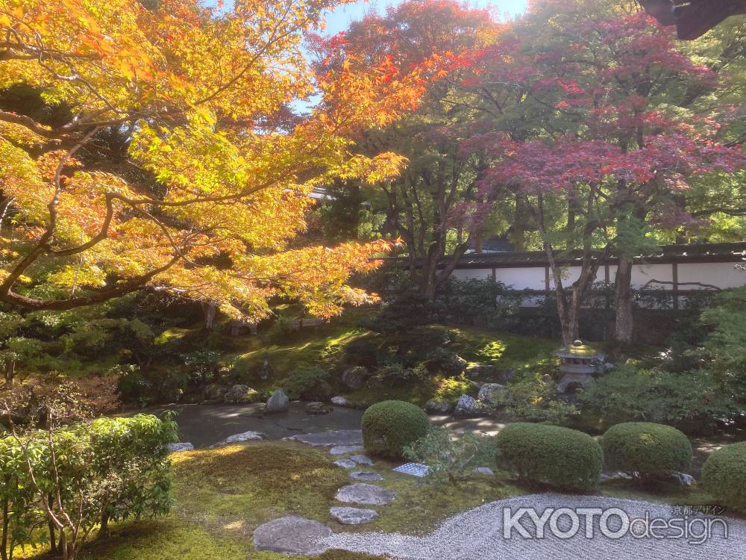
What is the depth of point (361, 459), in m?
6.863
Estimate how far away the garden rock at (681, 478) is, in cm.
575.4
